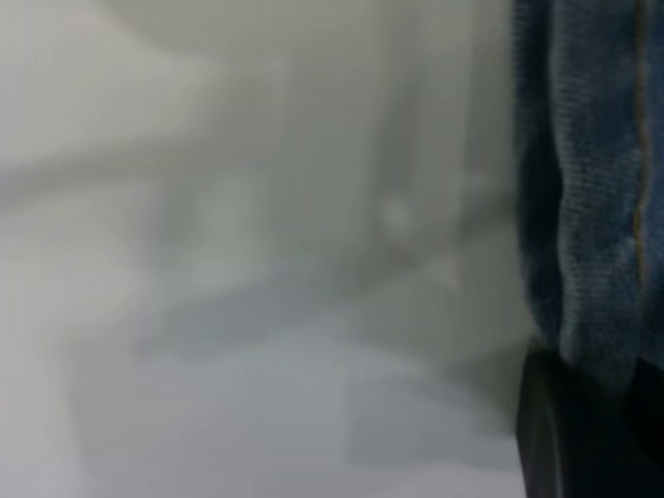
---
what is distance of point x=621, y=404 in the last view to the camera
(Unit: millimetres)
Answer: ~106 mm
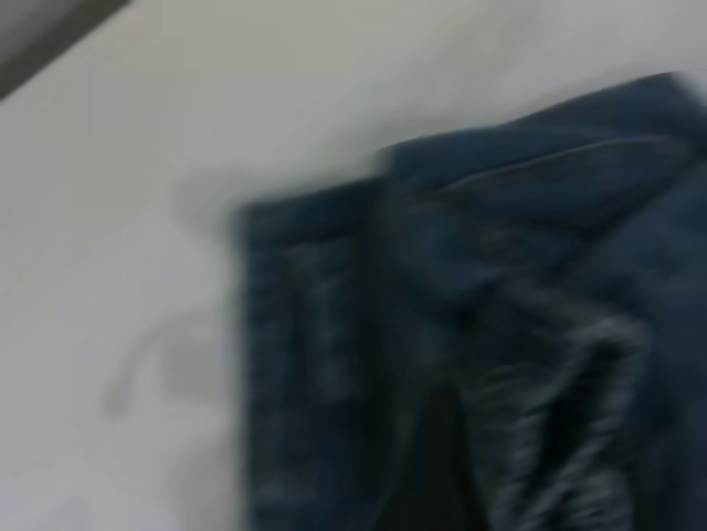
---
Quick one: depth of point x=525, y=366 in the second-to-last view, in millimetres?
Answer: ~127 mm
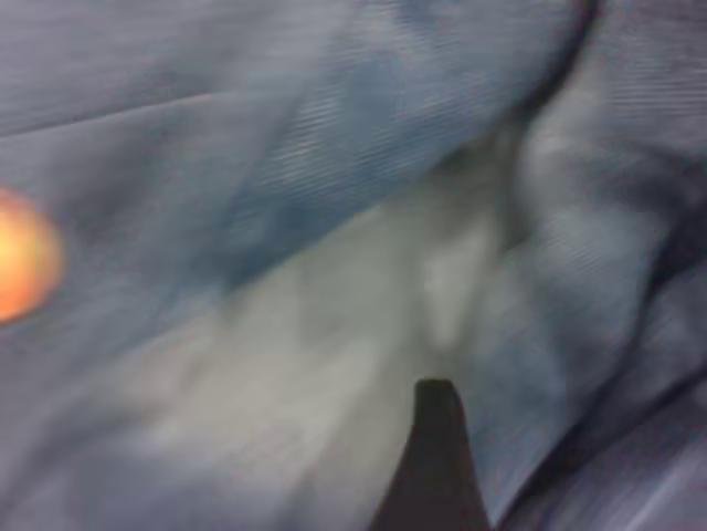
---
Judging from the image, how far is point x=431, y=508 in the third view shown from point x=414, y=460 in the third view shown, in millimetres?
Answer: ~13 mm
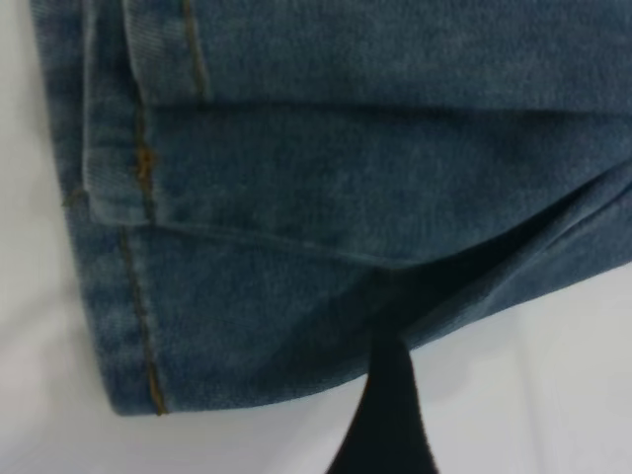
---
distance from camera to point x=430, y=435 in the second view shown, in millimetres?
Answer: ~104 mm
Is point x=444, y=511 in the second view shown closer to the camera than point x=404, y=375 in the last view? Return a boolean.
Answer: True
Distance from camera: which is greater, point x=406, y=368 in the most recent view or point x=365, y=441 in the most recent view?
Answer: Point x=406, y=368 in the most recent view
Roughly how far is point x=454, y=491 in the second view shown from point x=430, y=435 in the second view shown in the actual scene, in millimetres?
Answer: ~15 mm
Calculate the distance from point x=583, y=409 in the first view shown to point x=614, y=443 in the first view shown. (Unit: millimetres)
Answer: ~10 mm
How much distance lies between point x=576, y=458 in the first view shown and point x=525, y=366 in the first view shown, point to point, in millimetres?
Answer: ~37 mm
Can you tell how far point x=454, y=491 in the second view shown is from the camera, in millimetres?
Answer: ~89 mm
